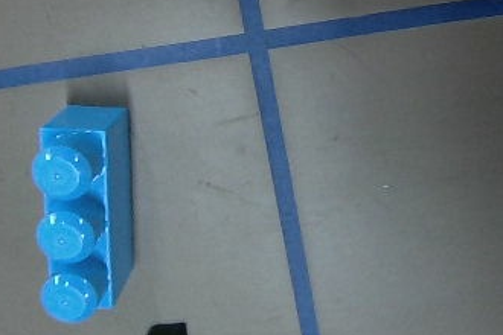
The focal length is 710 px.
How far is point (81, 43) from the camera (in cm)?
35.5
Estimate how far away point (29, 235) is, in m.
0.381
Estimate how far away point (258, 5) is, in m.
0.353
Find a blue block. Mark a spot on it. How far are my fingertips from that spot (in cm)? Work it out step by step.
Where the fingertips would meet: pixel (407, 330), depth ≈ 16.0 cm
Blue block: pixel (83, 165), depth ≈ 31.7 cm
Forward = object depth - fingertip depth = 31.7 - 16.0 = 15.7 cm
Right of the fingertips ≈ -13.4 cm
Down from the fingertips ≈ -1.8 cm
Distance = √(forward² + right² + down²) = √(15.7² + (-13.4)² + (-1.8)²) = 20.7 cm
